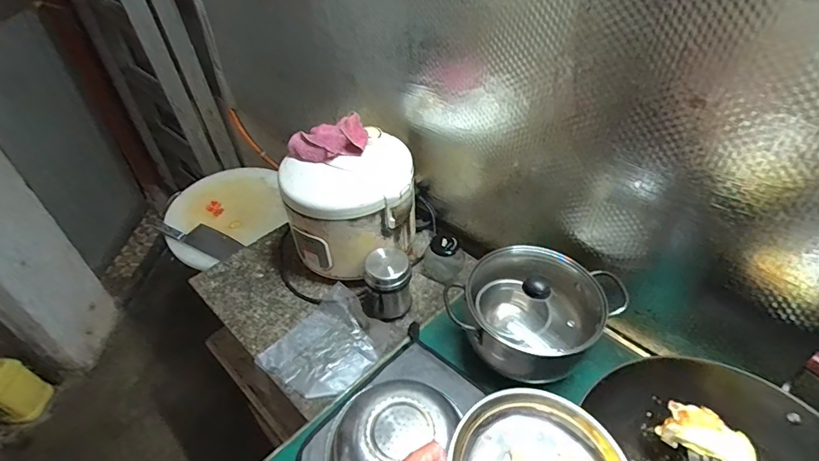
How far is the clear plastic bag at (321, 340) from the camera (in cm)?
81.2
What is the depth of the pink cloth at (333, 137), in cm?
82.4
